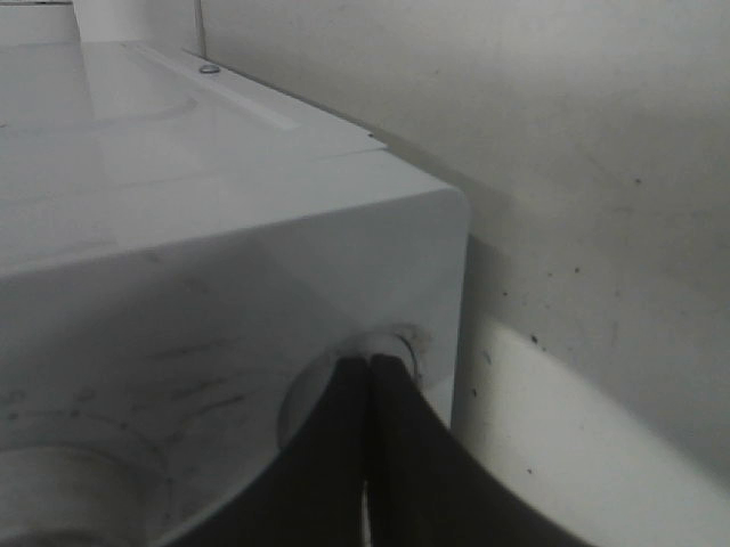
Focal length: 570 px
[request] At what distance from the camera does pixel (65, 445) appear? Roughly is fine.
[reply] 0.09 m
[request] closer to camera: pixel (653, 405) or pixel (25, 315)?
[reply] Pixel (25, 315)
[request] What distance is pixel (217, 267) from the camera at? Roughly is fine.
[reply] 0.10 m
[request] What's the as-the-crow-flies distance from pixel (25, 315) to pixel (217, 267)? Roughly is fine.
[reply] 0.03 m
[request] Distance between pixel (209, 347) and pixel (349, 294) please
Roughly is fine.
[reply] 0.03 m
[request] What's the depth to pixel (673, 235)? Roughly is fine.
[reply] 0.10 m
